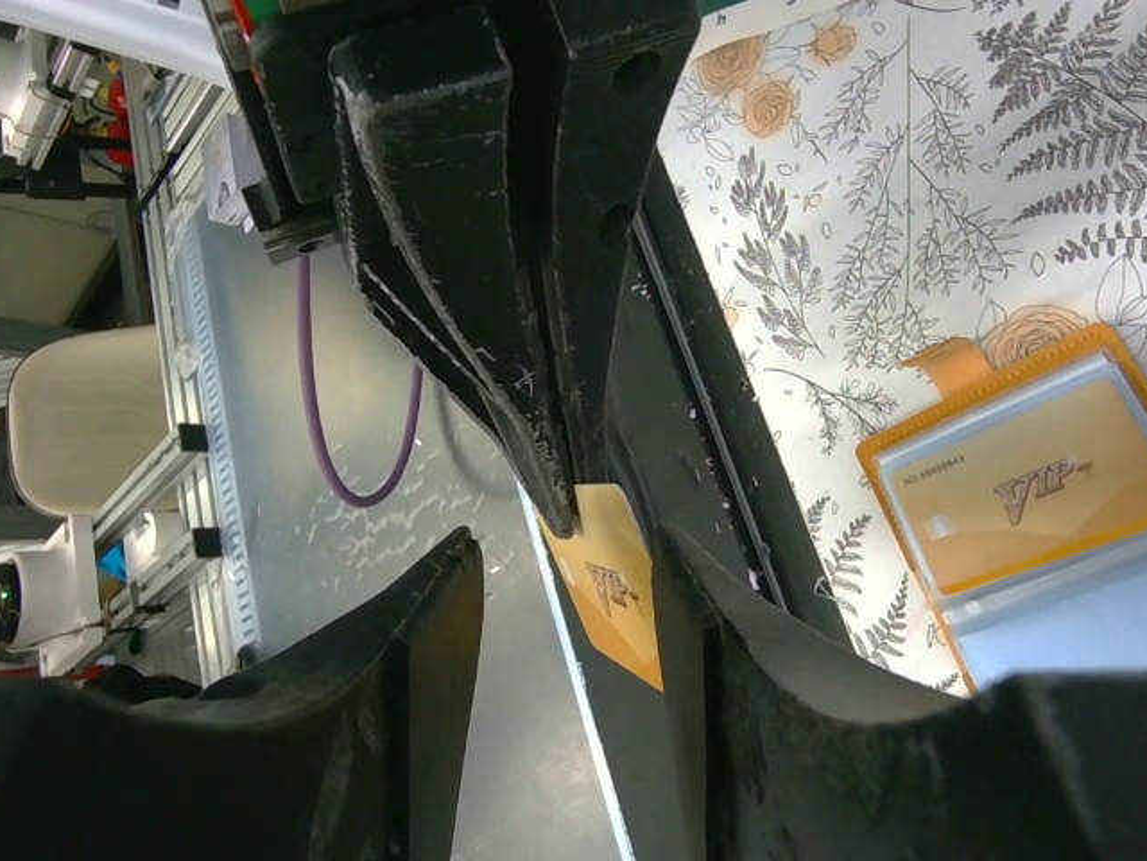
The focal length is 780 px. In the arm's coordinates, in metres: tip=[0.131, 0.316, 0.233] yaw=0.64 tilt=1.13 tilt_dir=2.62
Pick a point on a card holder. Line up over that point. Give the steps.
Card holder: pixel (1088, 565)
Spot straight below the gripper: (922, 525)
Offset right in the picture ≈ 0.056 m
Offset up in the picture ≈ -0.014 m
Picture right, in the arm's axes = (cos(yaw), sin(yaw)) = (cos(0.64), sin(0.64)) = (0.802, 0.597)
Picture up, in the arm's axes = (-sin(yaw), cos(yaw)) = (-0.597, 0.802)
Move = offset right × picture right + offset up × picture up = 0.056 × (0.802, 0.597) + (-0.014) × (-0.597, 0.802) = (0.053, 0.022) m
New position = tip + move = (0.131, 0.316) + (0.053, 0.022) = (0.184, 0.338) m
Distance to move = √(0.053² + 0.022²) = 0.057 m
Lined up before moving (within 0.02 m)? 0.057 ≥ 0.02, so no
